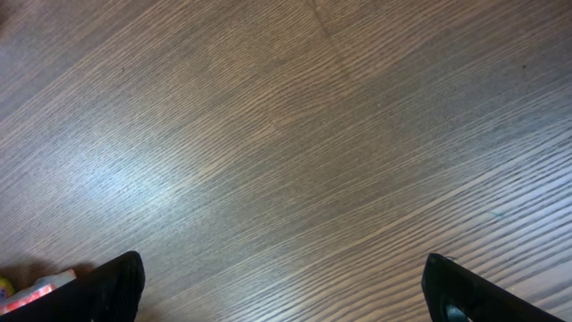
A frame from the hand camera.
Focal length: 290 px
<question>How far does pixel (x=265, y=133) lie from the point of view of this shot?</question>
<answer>about 10.1in</answer>
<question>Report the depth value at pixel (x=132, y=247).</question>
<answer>about 11.3in</answer>
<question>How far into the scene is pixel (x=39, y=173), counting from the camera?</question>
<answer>about 11.2in</answer>
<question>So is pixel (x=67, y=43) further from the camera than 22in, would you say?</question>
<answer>no</answer>
